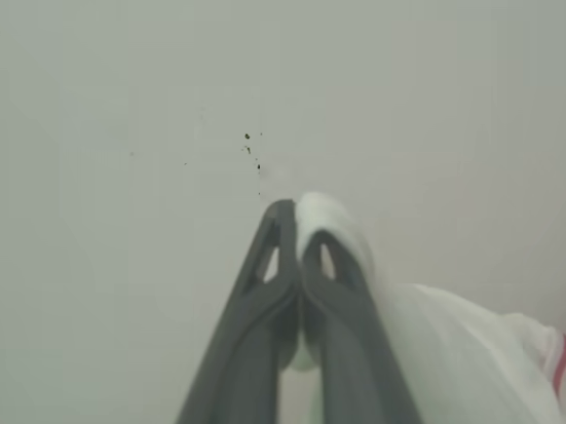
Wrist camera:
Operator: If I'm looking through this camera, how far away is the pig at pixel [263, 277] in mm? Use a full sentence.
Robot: This photo doesn't show any pig.
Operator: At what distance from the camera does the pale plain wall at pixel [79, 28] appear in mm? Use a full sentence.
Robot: The pale plain wall at pixel [79, 28] is at a depth of 397 millimeters.
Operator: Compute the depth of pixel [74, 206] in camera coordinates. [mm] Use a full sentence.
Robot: Seen from the camera, pixel [74, 206] lies at a depth of 418 millimeters.
